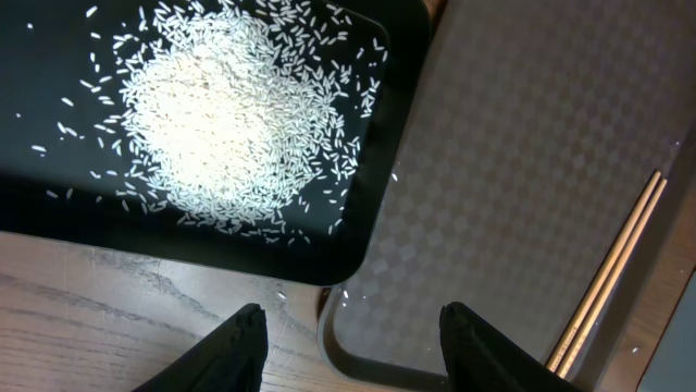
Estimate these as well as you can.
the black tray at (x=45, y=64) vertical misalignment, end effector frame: 5 cm up
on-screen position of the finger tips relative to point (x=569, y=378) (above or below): above
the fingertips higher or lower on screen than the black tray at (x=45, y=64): lower
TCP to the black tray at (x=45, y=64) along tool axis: 13 cm
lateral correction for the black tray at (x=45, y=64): left
